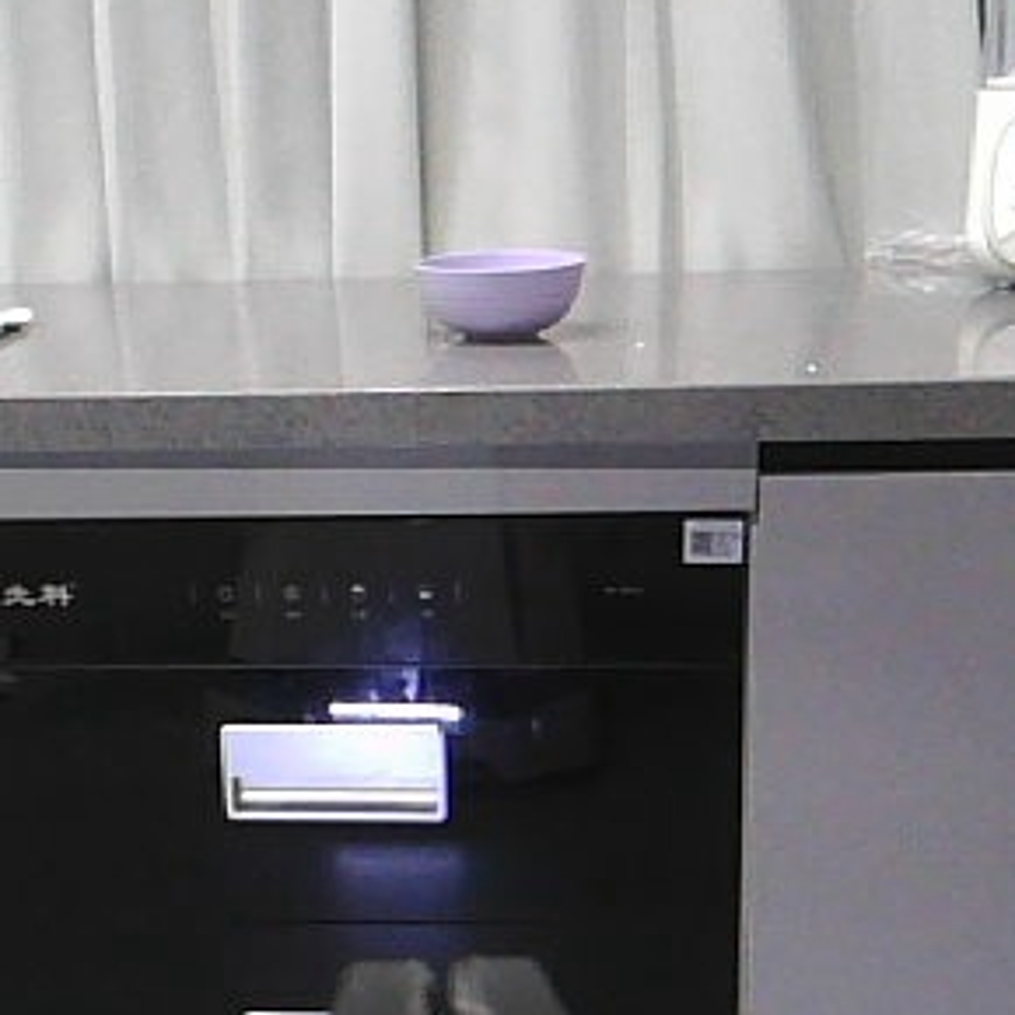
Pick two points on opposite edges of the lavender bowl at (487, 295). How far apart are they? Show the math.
Actual size: about 11.8 cm
Edges: (421, 295), (579, 295)
Size in the image = 579 - 421 = 158 px
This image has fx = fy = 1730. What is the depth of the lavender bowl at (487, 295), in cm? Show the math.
Depth = focal length * actual size / size in the image = 1730 * 11.8 / 158 = 129.2 cm
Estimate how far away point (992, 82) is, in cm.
142.7
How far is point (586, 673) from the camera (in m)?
1.206
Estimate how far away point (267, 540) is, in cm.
119.3
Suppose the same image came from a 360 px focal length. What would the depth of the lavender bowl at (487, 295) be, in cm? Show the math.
Depth = focal length * actual size / size in the image = 360 * 11.8 / 158 = 26.9 cm
